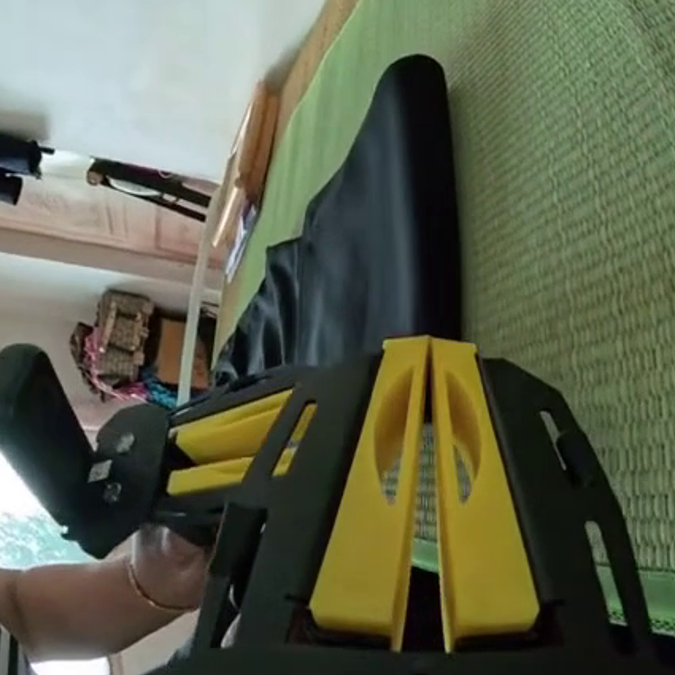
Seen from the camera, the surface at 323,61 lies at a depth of 98 cm.
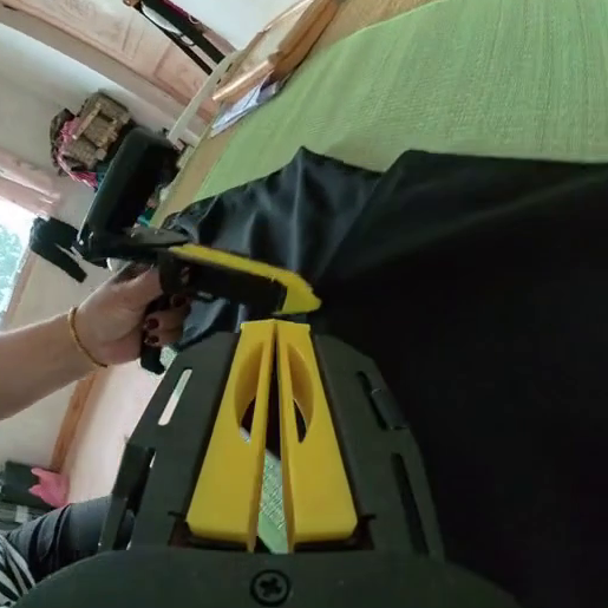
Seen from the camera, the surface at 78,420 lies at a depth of 381 cm.
